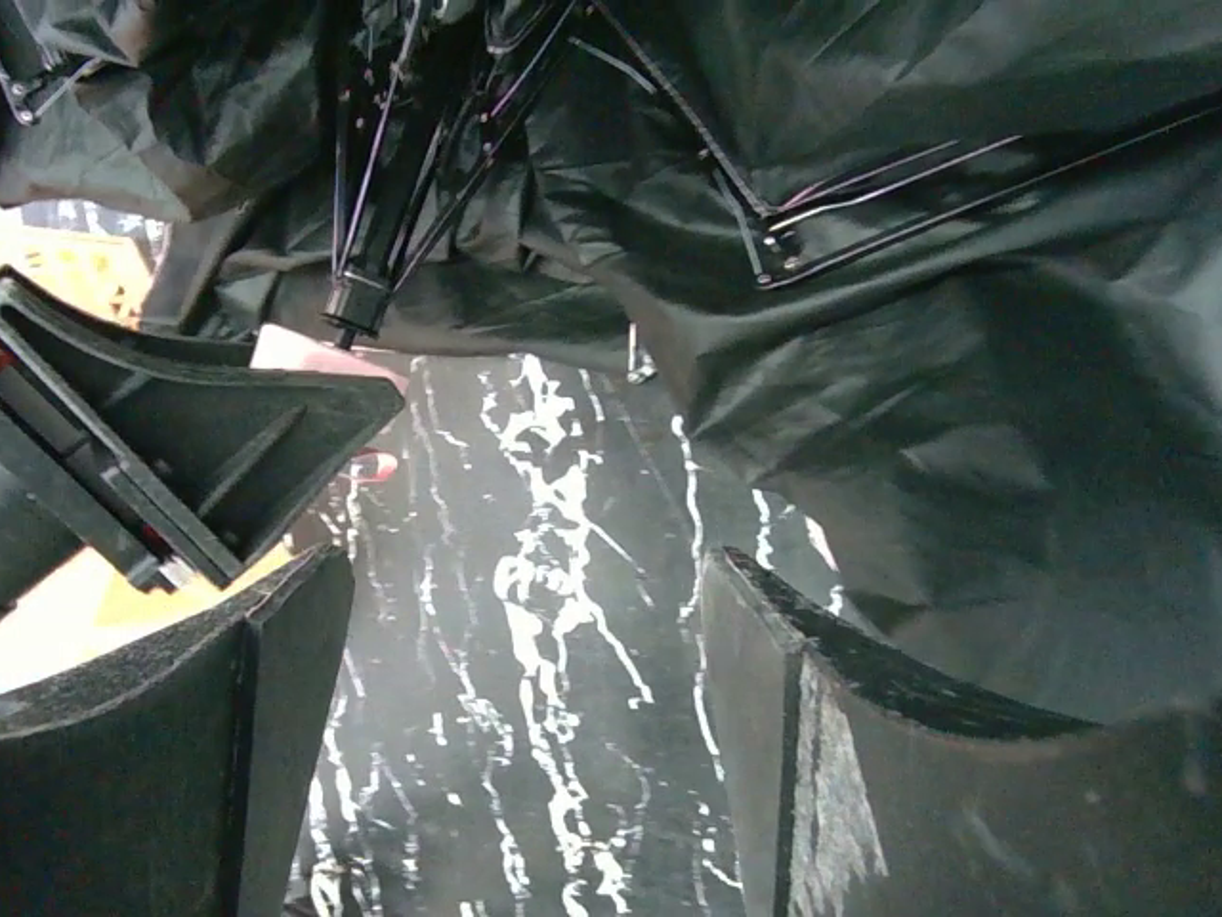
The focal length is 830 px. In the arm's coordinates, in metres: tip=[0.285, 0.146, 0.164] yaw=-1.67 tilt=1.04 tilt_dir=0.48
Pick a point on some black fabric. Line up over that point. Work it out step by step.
Black fabric: pixel (995, 287)
Spot straight below the gripper: (857, 497)
Error right in the image ≈ 0.039 m
Error up in the image ≈ 0.061 m
Image right, in the arm's axes = (cos(yaw), sin(yaw)) = (cos(-1.67), sin(-1.67)) = (-0.099, -0.995)
Image up, in the arm's axes = (-sin(yaw), cos(yaw)) = (0.995, -0.099)
Move = error right × image right + error up × image up = 0.039 × (-0.099, -0.995) + 0.061 × (0.995, -0.099) = (0.057, -0.045) m
New position = tip + move = (0.285, 0.146) + (0.057, -0.045) = (0.342, 0.101) m
Length of the move = √(0.057² + (-0.045)²) = 0.073 m
Lined up already (within 0.02 m)? 0.073 ≥ 0.02, so no
